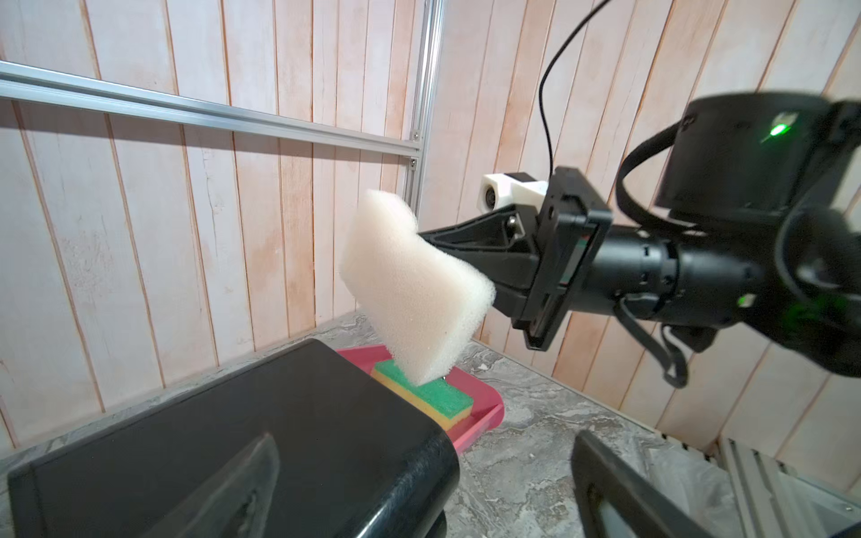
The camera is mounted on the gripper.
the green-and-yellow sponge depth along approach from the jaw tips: 17 cm
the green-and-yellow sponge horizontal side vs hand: right
